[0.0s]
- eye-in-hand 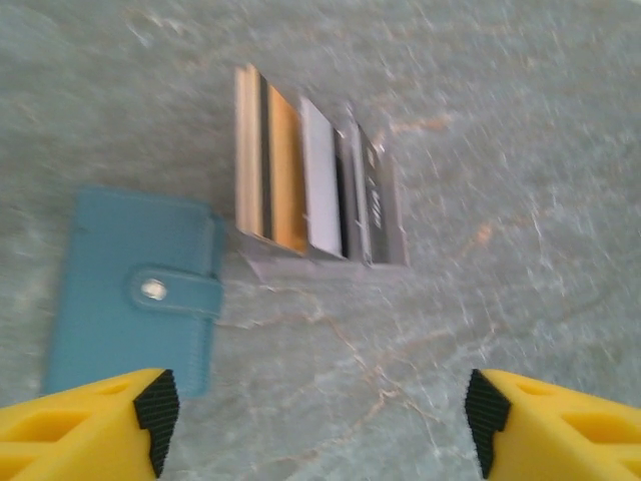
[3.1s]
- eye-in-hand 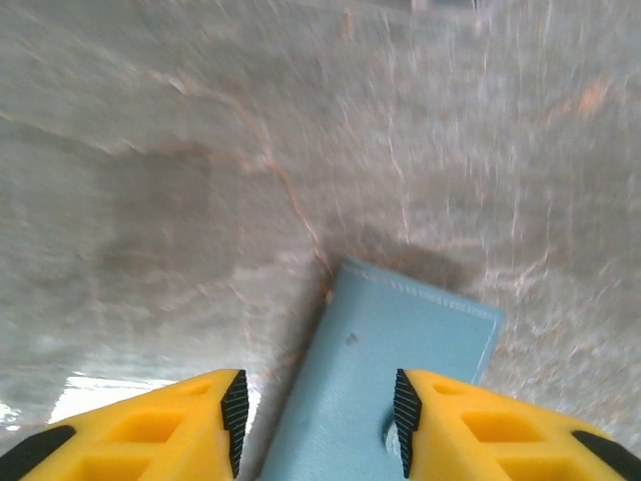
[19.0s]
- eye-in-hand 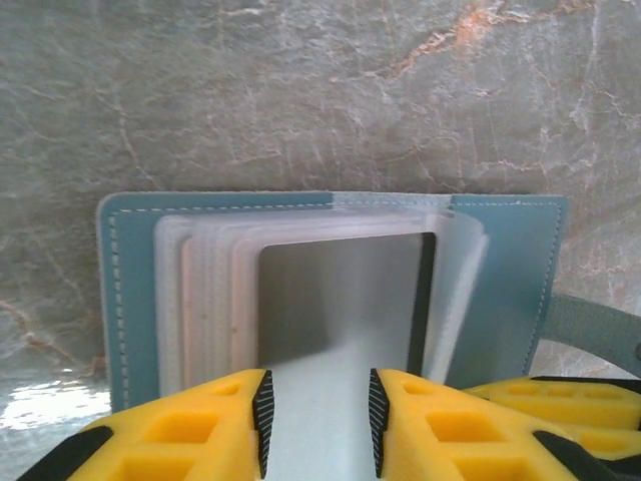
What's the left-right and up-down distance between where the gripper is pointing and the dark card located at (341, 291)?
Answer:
0.6 centimetres to the right; 0.8 centimetres up.
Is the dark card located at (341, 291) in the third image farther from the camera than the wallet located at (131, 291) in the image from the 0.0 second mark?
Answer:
Nope.
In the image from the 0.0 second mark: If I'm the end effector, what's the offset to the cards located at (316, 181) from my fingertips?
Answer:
0.3 centimetres to the left; 1.0 centimetres up; 13.4 centimetres forward.
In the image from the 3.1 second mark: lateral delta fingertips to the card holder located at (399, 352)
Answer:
2.8 centimetres to the right.
